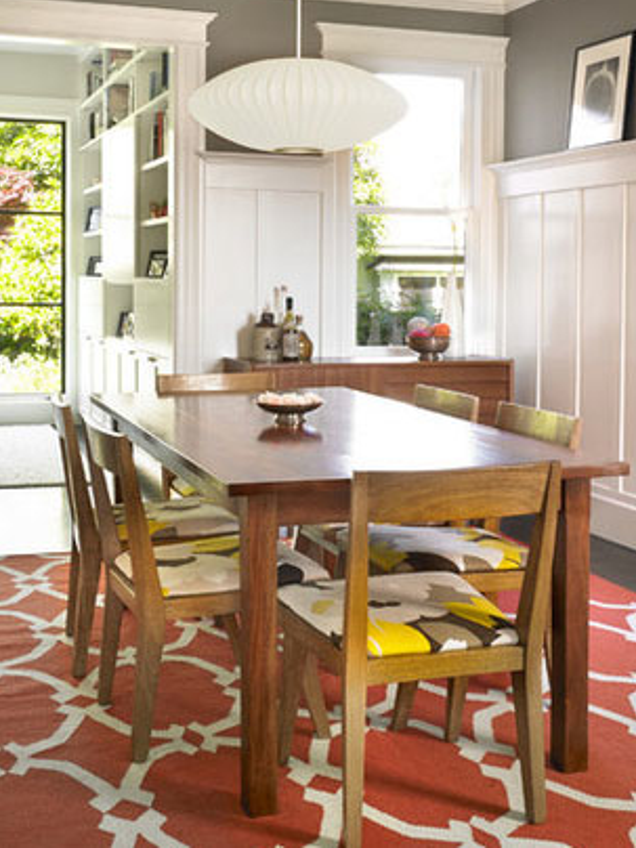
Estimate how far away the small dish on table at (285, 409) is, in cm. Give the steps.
Edge pixels: (255, 402), (324, 402)
Physical span ≈ 20.5 cm
Apparent span = 324 − 255 = 69 px
Focal length ≈ 1230 px
Depth = focal length × physical span ÷ apparent span = 1230 × 20.5 ÷ 69 = 365.4 cm
